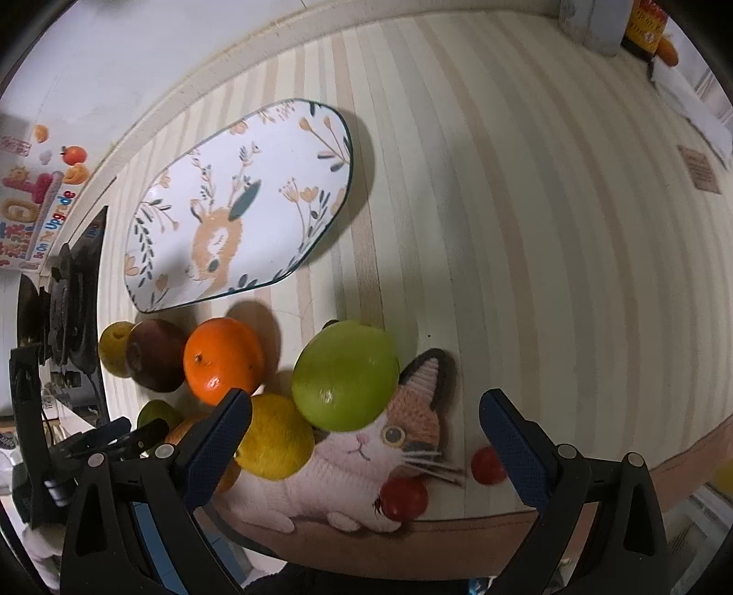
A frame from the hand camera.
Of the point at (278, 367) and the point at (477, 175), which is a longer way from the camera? The point at (278, 367)
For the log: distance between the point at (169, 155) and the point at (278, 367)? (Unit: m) 0.322 metres
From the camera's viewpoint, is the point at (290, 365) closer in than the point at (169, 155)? Yes
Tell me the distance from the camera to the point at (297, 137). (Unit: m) 0.190 metres
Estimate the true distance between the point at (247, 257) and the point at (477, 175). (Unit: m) 0.174 metres
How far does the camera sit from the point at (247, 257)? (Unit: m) 0.198 metres
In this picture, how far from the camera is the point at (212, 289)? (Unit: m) 0.189 metres
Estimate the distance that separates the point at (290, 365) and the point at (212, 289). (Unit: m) 0.082 metres
